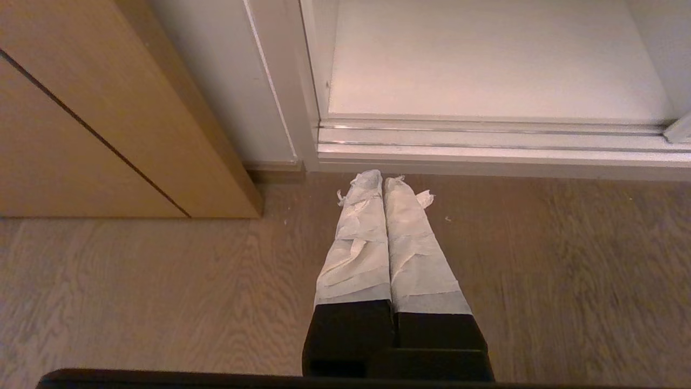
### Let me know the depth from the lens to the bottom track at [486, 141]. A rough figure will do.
About 75 centimeters

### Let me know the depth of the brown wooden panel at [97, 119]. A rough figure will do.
About 45 centimeters

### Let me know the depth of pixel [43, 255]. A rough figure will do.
About 76 centimeters

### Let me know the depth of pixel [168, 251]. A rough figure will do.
About 75 centimeters

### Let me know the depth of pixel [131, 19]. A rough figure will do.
About 33 centimeters

